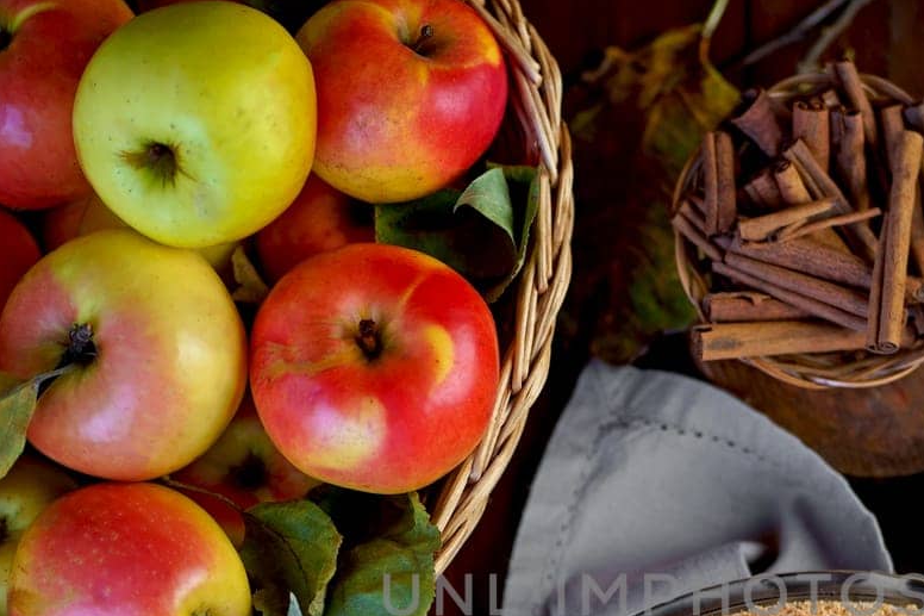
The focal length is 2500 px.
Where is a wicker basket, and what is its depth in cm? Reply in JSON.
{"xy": [829, 362], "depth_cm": 77.4}
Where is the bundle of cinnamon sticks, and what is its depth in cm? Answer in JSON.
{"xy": [840, 225], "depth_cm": 75.7}
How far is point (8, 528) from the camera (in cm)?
69.7
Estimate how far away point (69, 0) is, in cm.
68.7
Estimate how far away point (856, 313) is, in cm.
75.5
